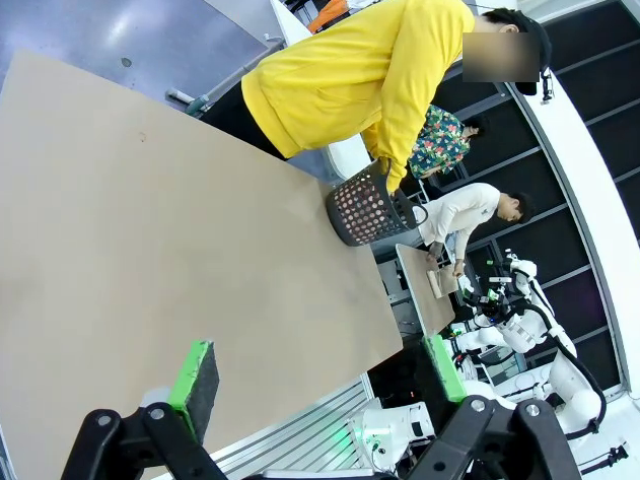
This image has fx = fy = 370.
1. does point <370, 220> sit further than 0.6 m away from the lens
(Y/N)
Y.
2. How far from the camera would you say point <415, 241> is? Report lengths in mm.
2458 mm.
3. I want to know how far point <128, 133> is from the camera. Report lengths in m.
0.512 m.
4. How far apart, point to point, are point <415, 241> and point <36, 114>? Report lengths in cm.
233.9 cm.
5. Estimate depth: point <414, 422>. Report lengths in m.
0.959 m.
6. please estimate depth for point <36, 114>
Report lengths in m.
0.363 m.
